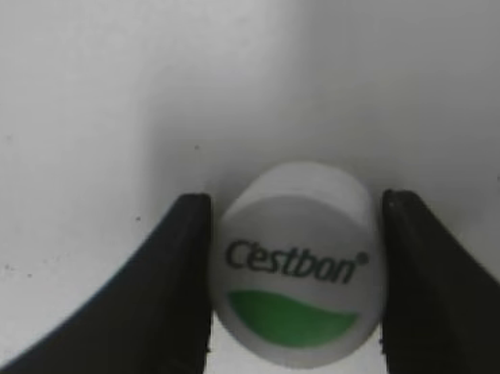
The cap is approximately 29 millimeters in width.
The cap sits 108 millimeters from the camera.
